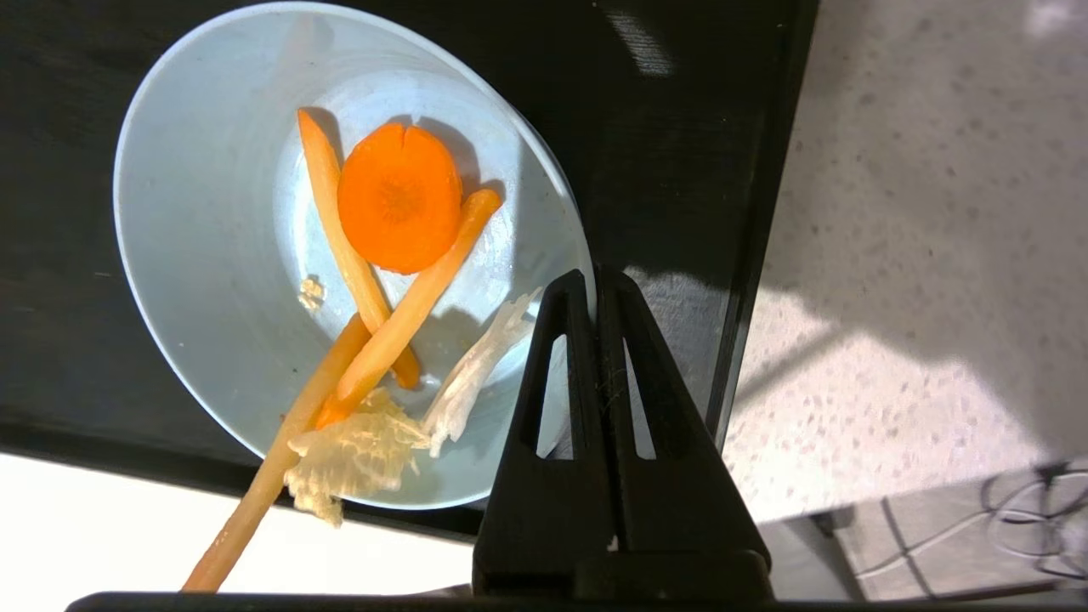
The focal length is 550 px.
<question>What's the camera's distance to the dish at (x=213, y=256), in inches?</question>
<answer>about 6.2 inches</answer>
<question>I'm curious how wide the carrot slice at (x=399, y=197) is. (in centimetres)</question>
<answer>about 3.5 centimetres</answer>
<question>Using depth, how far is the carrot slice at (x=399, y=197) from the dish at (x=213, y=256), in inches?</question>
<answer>about 2.4 inches</answer>
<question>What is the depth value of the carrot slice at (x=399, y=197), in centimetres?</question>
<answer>about 14.7 centimetres</answer>
